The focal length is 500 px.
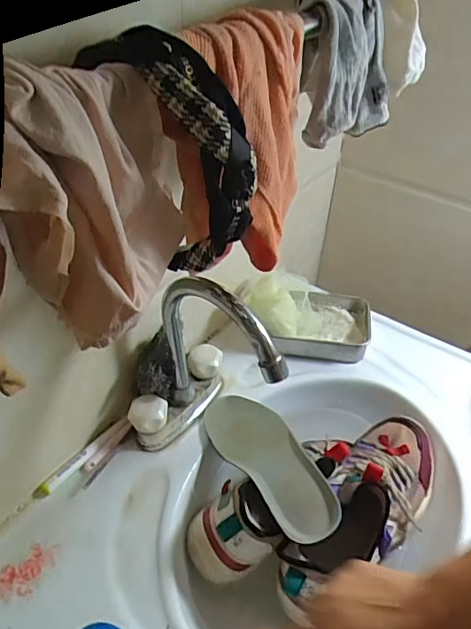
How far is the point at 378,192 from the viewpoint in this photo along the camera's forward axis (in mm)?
779

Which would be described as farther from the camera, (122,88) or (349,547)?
(349,547)

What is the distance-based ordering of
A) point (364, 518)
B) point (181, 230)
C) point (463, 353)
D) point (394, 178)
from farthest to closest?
point (394, 178)
point (463, 353)
point (364, 518)
point (181, 230)

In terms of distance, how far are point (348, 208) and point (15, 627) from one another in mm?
699

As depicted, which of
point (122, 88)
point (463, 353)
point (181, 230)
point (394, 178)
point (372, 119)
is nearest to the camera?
point (122, 88)

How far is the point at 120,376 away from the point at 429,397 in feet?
1.260

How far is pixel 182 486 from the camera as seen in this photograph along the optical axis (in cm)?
55.2

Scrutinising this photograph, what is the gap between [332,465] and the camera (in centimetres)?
52.1

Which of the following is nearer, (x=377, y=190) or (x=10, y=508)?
(x=10, y=508)

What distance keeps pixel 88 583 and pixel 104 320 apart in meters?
0.330

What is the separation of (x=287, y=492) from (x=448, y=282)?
48.9 cm

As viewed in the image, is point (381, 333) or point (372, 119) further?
point (381, 333)

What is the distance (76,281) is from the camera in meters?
0.256

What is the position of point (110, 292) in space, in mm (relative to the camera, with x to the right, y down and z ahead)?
(-64, -11, 256)

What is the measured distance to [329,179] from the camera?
2.567ft

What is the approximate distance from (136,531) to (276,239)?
1.067 ft

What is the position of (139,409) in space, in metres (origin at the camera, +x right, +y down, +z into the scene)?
(-0.105, 0.104, 0.548)

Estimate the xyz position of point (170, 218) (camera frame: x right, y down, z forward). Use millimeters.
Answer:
(-40, -59, 308)

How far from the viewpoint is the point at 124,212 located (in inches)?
10.93

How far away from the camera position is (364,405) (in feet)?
2.133

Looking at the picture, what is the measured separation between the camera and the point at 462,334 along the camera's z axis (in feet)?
2.681

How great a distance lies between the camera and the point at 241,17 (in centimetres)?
33.4

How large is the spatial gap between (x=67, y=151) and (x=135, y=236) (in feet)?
0.260
